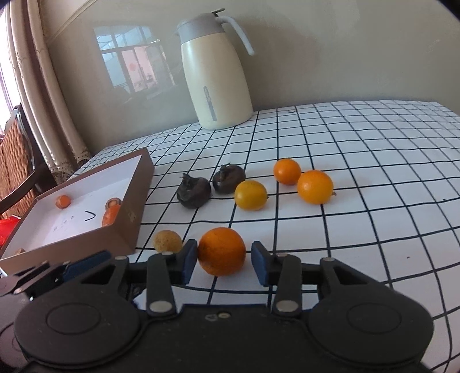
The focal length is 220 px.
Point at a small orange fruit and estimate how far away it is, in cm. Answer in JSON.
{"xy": [286, 170], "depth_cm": 22.8}
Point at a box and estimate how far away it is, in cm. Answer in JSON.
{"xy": [50, 233], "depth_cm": 29.6}
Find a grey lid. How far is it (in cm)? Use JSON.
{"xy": [203, 25], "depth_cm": 33.0}
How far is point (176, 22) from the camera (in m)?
0.411
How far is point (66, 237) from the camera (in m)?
0.273
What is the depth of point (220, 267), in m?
0.133
